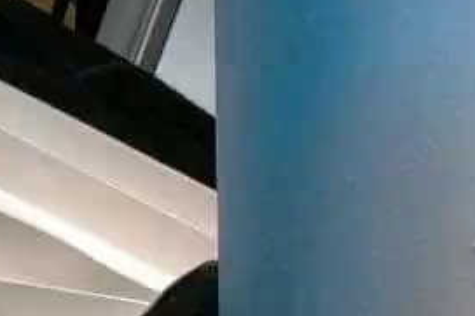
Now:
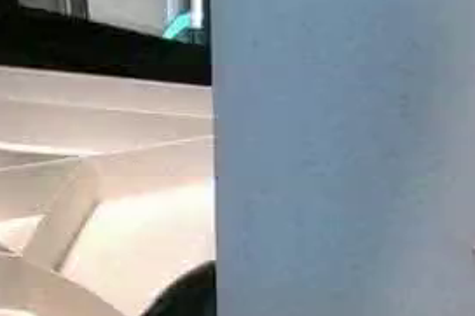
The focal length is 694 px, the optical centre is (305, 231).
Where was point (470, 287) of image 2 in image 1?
moved
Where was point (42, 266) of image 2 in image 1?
out of view
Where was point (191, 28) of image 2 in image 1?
hidden
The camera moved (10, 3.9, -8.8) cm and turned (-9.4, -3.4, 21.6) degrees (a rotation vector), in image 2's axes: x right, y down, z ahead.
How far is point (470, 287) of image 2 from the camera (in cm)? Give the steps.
In image 1: it moved, so can't triangulate
Depth by eye ~ 6.4 cm
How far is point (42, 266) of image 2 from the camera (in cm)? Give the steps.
In image 1: out of view, so can't triangulate
Depth by eye ~ 33.4 cm
